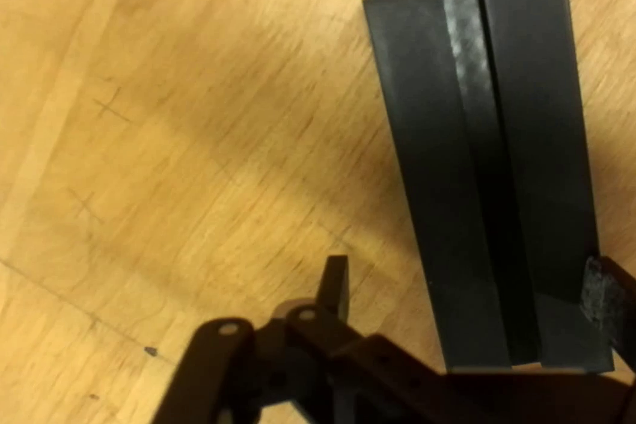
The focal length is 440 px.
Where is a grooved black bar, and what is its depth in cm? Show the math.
Position in the image: (404, 14)
Endpoints: (405, 189), (475, 174)
Span in pixels = √((475 - 405)² + (189 - 174)²) = 72 px
Actual span ≈ 2.5 cm
Distance = focal length × actual span / span in pixels = 440 × 2.5 / 72 = 15.3 cm
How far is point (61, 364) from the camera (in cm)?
21.0
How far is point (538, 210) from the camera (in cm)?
15.9
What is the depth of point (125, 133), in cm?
17.6
